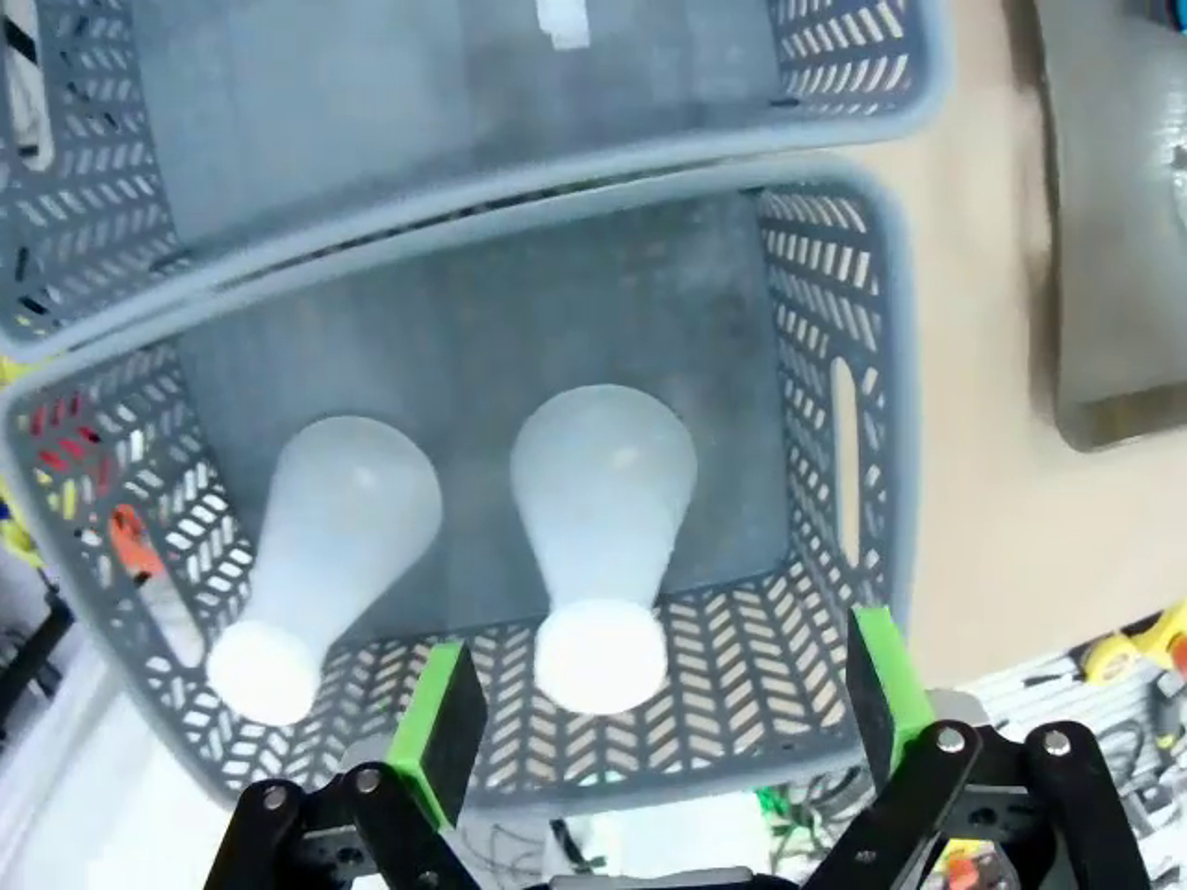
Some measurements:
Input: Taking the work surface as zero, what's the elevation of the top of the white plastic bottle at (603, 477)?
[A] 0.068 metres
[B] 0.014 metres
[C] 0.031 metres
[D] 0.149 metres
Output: [D] 0.149 metres
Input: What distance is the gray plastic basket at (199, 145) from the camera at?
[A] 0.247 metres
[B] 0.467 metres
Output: [A] 0.247 metres
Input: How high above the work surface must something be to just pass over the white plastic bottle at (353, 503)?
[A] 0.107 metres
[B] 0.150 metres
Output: [B] 0.150 metres
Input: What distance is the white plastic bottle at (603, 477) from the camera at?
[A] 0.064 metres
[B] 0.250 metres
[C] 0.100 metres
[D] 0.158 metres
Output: [B] 0.250 metres
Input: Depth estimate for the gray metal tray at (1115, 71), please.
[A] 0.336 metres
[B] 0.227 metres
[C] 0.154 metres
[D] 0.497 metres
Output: [B] 0.227 metres
